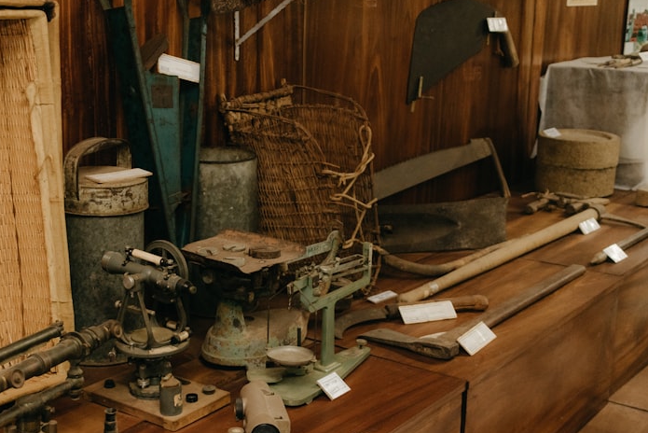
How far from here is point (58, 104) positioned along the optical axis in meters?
2.00

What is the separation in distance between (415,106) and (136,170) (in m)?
1.82

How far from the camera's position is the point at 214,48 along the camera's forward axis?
2778 mm

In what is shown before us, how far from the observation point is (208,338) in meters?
2.29

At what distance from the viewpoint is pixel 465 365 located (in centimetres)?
237

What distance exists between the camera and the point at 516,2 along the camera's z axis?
4425 mm

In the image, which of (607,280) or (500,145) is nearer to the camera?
(607,280)

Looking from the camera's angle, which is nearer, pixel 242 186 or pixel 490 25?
pixel 242 186

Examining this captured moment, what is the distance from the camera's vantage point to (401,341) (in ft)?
8.07

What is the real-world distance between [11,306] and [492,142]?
2.93 m

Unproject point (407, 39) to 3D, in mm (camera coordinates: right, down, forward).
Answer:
(344, -728, 3720)

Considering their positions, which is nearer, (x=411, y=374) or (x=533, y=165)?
(x=411, y=374)

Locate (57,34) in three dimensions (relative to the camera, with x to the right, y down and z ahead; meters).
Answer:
(-0.60, -0.41, 1.98)

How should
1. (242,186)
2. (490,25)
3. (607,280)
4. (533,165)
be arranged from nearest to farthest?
(242,186), (607,280), (490,25), (533,165)

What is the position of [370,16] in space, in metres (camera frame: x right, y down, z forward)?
(0.18, -0.77, 3.48)

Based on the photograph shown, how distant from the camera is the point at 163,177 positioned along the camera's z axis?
2.43m

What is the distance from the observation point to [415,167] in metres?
3.75

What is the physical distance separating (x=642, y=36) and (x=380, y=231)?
3.18 meters

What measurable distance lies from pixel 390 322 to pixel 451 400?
511 millimetres

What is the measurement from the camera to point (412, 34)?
3.74 meters

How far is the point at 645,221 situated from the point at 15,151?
281 centimetres

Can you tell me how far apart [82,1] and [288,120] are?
73 centimetres

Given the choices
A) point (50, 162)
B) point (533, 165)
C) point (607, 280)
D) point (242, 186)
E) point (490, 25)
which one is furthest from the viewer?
point (533, 165)
